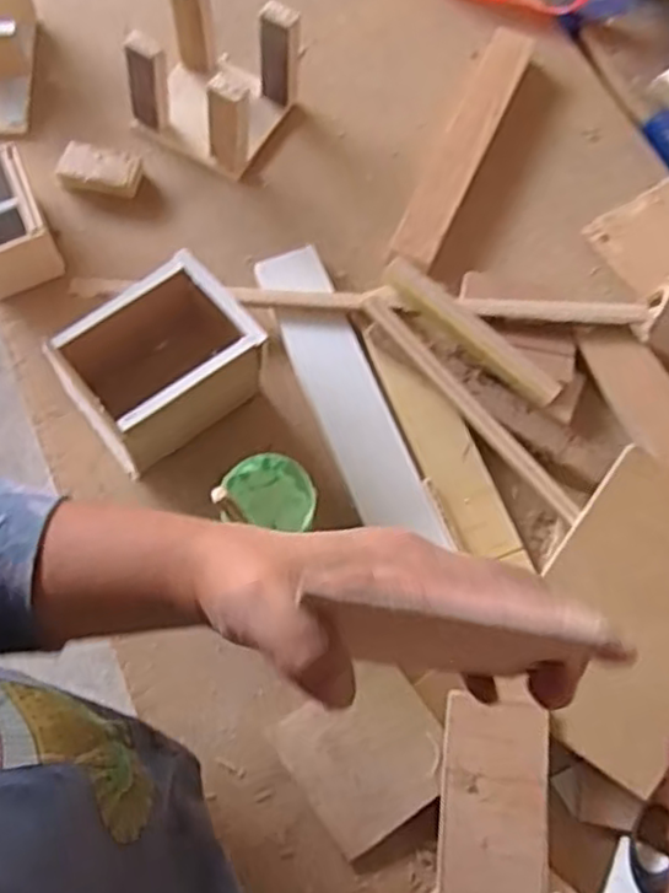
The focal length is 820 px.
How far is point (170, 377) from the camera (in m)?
0.499
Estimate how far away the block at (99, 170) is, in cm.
63.4
